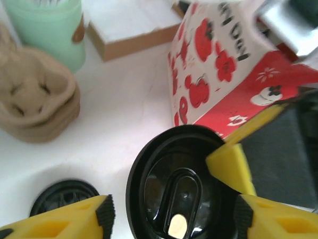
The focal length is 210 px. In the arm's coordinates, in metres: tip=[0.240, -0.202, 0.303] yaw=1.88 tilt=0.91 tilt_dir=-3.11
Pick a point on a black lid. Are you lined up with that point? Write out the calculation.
Black lid: at (181, 205)
Going straight down, the gripper lands at: (148, 209)
Offset right in the picture ~ 0.023 m
Offset up in the picture ~ 0.003 m
Picture right, in the arm's axes = (cos(yaw), sin(yaw)) = (cos(1.88), sin(1.88)) = (-0.304, 0.953)
Picture up, in the arm's axes = (-sin(yaw), cos(yaw)) = (-0.953, -0.304)
Move = offset right * picture right + offset up * picture up = 0.023 * (-0.304, 0.953) + 0.003 * (-0.953, -0.304) = (-0.010, 0.021) m
New position = tip + move = (0.240, -0.202) + (-0.010, 0.021) = (0.230, -0.181) m
Length of the move = sqrt((-0.010)**2 + 0.021**2) = 0.023 m
Lined up (within 0.02 m)? 0.023 >= 0.02, so no
